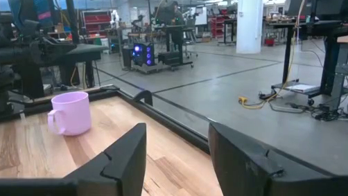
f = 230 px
The surface at [188, 55] lies at a distance from the lilac mug at [72, 113] of about 17.5 feet.
From the viewpoint of this photo, the surface at [225, 5] is 20.2 feet away.
The distance from the camera to the surface at [75, 146] comes out to 1.6 feet.
